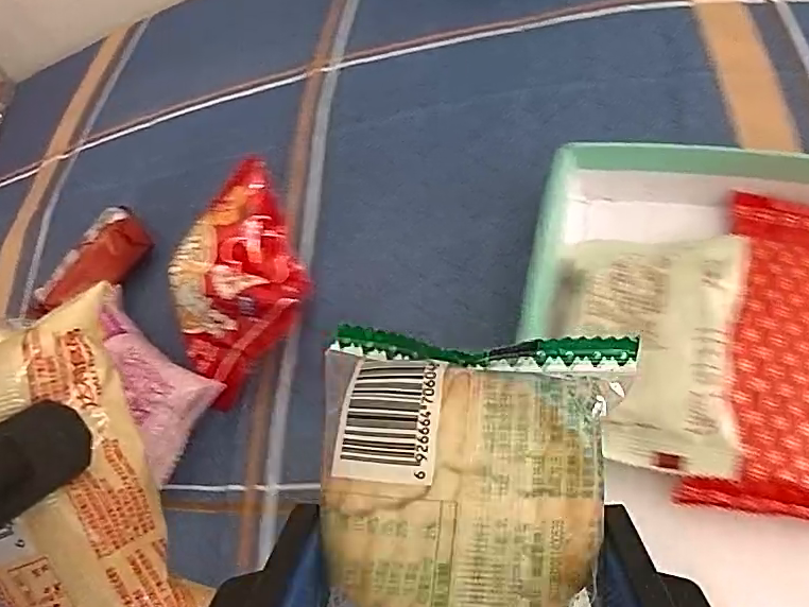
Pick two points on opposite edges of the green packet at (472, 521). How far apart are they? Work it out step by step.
Physical size ≈ 4.8 cm
Edges: (322, 513), (601, 529)
Size in pixels = sqrt((601 - 322)^2 + (529 - 513)^2) = 279 px
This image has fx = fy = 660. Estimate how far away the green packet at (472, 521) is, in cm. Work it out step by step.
Distance from the camera = focal length * physical size / size in pixels = 660 * 4.8 / 279 = 11.4 cm
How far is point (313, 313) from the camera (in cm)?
26.4
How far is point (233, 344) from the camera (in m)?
0.24
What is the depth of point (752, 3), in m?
0.27
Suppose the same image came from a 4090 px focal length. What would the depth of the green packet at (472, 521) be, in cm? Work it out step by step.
Distance from the camera = focal length * physical size / size in pixels = 4090 * 4.8 / 279 = 70.4 cm
